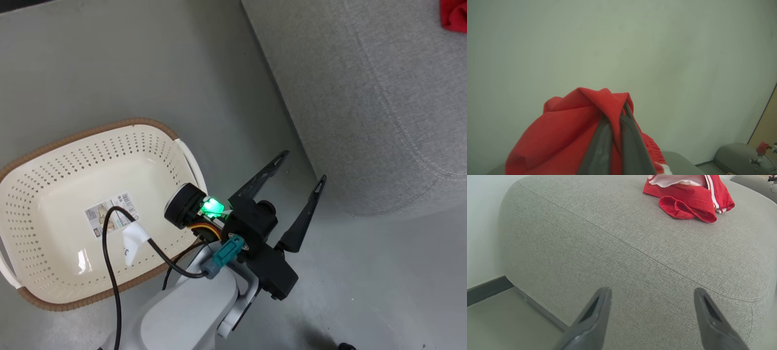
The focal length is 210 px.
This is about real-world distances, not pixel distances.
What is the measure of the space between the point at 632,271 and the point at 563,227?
144 mm

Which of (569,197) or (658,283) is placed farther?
(569,197)

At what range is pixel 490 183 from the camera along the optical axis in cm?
48.3

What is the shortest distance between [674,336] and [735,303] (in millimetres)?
98

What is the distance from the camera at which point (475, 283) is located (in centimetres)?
56.3

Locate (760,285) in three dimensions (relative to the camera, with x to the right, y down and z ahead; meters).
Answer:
(0.209, 0.034, 0.284)

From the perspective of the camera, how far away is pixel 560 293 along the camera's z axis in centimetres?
41.1

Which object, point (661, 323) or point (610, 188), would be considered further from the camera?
point (610, 188)

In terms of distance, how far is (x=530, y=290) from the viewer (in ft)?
1.56

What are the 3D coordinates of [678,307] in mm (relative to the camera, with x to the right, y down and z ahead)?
(79, 63, 277)

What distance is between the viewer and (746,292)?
0.880 ft

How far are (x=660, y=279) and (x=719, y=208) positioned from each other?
23.2 centimetres

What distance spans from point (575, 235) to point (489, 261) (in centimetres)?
33.9

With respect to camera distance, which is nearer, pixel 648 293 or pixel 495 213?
pixel 648 293

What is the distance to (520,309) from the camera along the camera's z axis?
1.890 ft

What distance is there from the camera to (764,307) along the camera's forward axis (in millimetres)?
271

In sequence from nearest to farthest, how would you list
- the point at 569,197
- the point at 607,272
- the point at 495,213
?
1. the point at 607,272
2. the point at 569,197
3. the point at 495,213

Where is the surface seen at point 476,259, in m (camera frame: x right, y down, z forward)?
(-0.348, -0.006, 0.538)

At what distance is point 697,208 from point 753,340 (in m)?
0.24

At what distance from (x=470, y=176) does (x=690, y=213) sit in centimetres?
43.2

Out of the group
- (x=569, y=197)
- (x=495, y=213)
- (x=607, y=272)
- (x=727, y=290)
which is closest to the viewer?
(x=727, y=290)

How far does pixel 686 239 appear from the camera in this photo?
1.059ft

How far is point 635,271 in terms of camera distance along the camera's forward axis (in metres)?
0.31
